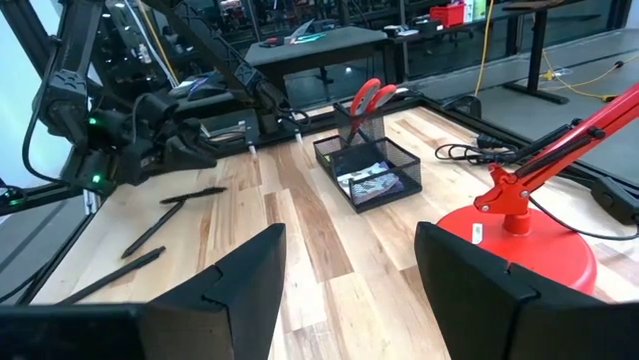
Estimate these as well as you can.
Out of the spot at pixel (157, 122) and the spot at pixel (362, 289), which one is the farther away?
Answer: the spot at pixel (157, 122)
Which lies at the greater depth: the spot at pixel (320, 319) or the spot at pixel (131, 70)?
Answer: the spot at pixel (131, 70)
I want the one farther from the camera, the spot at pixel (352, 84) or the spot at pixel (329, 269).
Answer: the spot at pixel (352, 84)
